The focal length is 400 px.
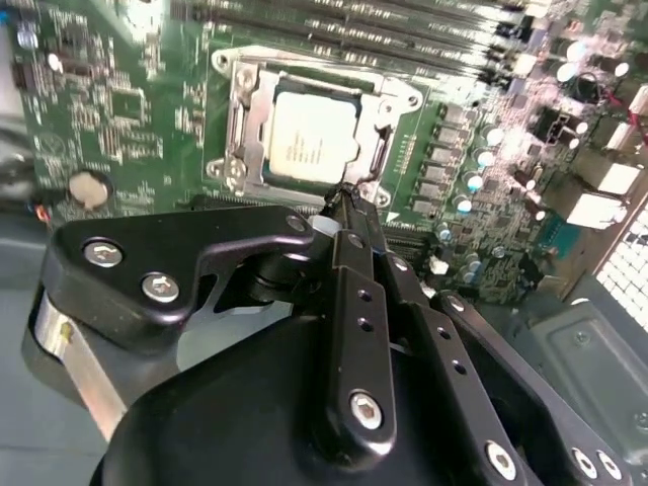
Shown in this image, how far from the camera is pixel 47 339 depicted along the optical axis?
0.077 meters

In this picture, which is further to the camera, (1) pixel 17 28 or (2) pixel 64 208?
(2) pixel 64 208

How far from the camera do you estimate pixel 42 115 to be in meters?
0.203

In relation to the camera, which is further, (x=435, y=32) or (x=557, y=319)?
(x=557, y=319)

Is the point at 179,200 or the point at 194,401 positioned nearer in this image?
the point at 194,401

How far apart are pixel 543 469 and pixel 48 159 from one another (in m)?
0.253

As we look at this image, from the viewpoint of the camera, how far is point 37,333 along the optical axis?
0.256 ft

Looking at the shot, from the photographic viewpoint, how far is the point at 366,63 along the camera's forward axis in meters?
0.191

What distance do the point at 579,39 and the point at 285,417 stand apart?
215mm

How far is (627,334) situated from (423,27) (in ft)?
0.573

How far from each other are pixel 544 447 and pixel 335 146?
0.157 metres

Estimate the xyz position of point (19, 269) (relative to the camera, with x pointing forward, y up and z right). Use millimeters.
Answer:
(219, -17, -167)

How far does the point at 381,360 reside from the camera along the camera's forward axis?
0.076 metres

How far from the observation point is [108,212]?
0.234m

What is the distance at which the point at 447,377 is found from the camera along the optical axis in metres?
0.080

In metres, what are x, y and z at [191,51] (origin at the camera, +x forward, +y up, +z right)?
(0.188, 0.089, -0.062)

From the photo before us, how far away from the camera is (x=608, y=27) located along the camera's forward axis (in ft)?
0.611

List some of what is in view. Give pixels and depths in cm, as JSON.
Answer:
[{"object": "cpu", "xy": [313, 137], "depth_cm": 20.2}]
